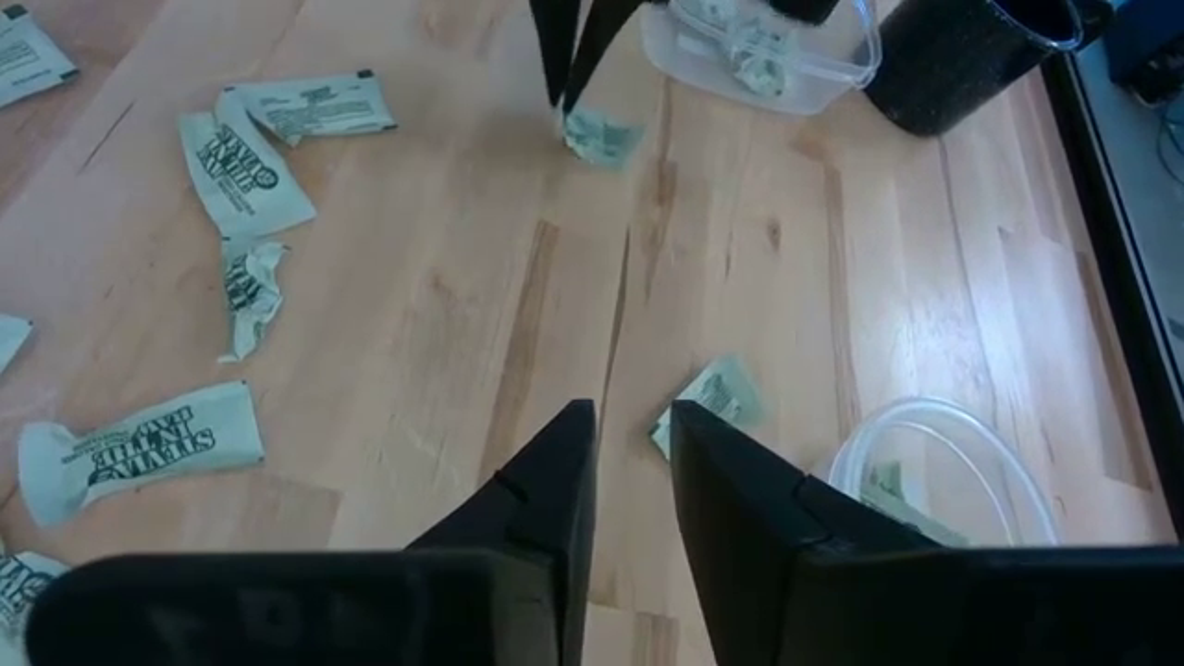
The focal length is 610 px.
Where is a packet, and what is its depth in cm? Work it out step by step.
Position in the image: (256, 202)
Edge pixels: (200, 196), (274, 150)
Size in pixels = sqrt((274 - 200)**2 + (196 - 150)**2) = 87 px
Physical size ~ 3.2 cm
Depth = focal length * physical size / size in pixels = 610 * 3.2 / 87 = 22.4 cm
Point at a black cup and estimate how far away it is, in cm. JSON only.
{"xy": [964, 45], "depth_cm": 35.5}
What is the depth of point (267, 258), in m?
0.214
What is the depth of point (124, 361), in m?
0.196
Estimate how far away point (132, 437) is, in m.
0.186
